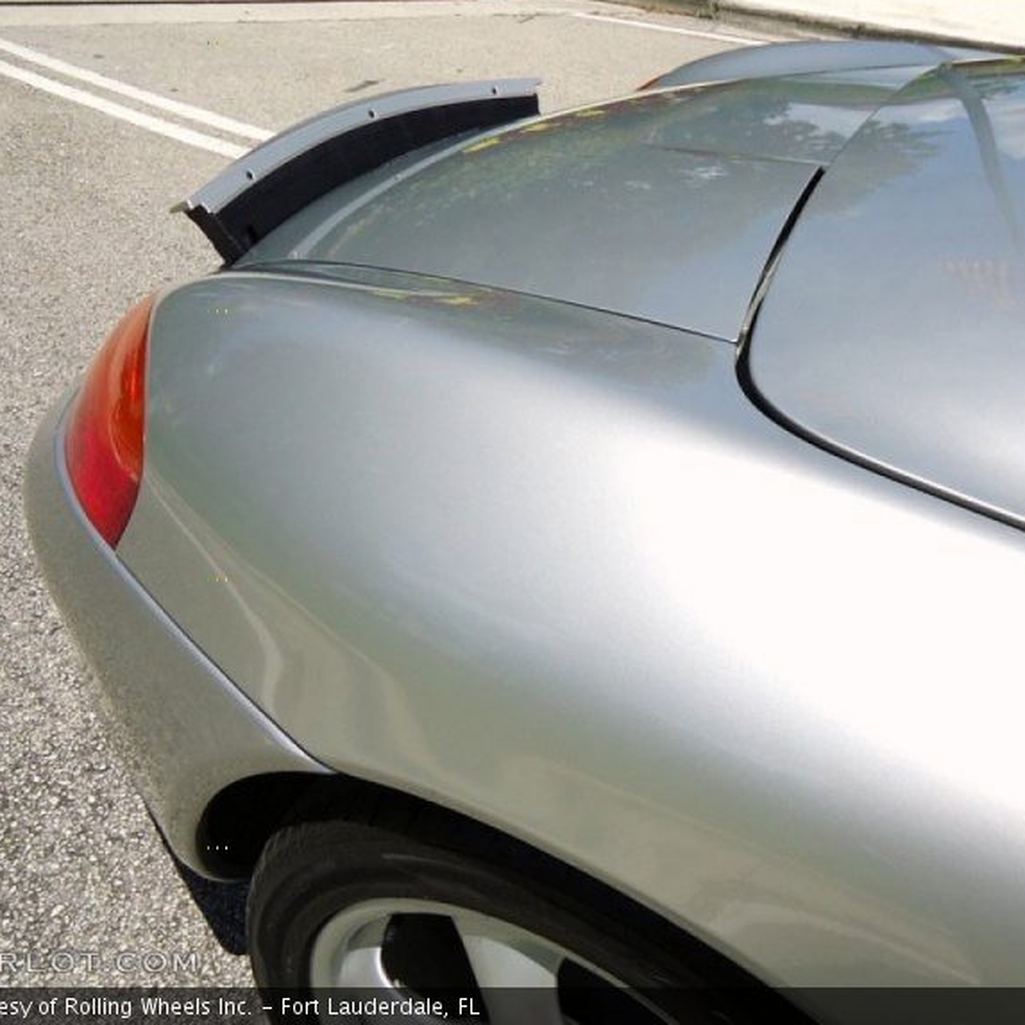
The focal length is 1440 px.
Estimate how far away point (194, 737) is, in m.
1.70
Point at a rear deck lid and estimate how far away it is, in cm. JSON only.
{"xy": [610, 197], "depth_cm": 189.8}
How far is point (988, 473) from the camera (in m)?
1.42
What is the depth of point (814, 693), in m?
1.35
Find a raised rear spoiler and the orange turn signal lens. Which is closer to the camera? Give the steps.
Raised rear spoiler: pixel (346, 154), depth: about 226.5 cm
Orange turn signal lens: pixel (111, 426), depth: about 181.8 cm
Comparison: 181.8 < 226.5
Answer: orange turn signal lens
